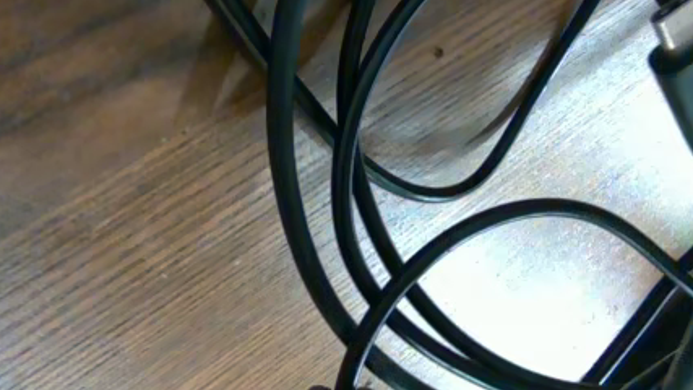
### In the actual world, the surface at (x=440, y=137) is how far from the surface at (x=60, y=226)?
7.8 centimetres

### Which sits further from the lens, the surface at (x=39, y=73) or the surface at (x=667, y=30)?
the surface at (x=667, y=30)

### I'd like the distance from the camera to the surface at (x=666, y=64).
11.5 centimetres

